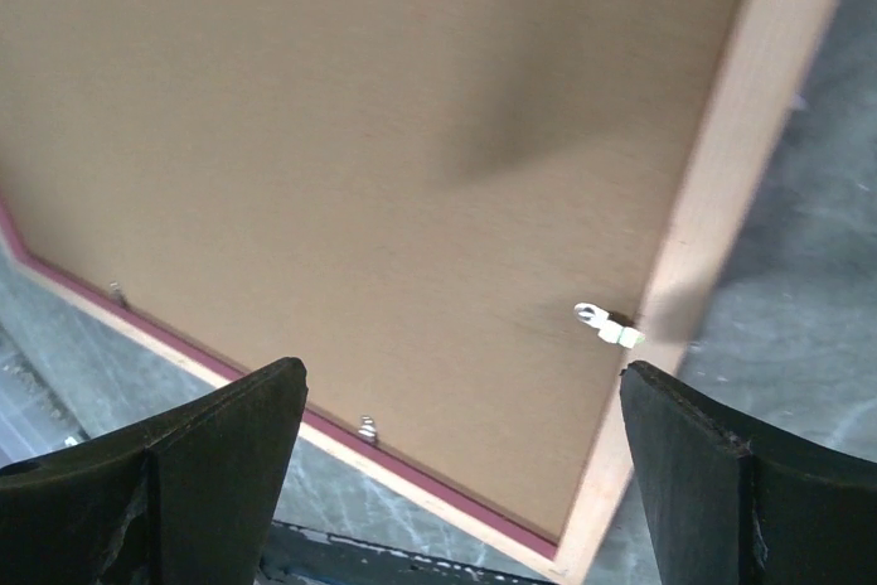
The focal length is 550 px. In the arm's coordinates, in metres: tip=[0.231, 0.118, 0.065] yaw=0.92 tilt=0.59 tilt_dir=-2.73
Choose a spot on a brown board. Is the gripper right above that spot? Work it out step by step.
Brown board: pixel (353, 177)
Spot straight below the gripper: (550, 274)
Error right in the image ≈ -0.084 m
Error up in the image ≈ 0.021 m
Image right, in the arm's axes = (cos(yaw), sin(yaw)) = (cos(0.92), sin(0.92)) = (0.606, 0.796)
Image up, in the arm's axes = (-sin(yaw), cos(yaw)) = (-0.796, 0.606)
Move = error right * image right + error up * image up = -0.084 * (0.606, 0.796) + 0.021 * (-0.796, 0.606) = (-0.068, -0.054) m
Goal = tip + move = (0.231, 0.118) + (-0.068, -0.054) = (0.163, 0.064) m
Length of the move = sqrt((-0.068)^2 + (-0.054)^2) = 0.087 m
Lined up (within 0.02 m)? 0.087 >= 0.02, so no
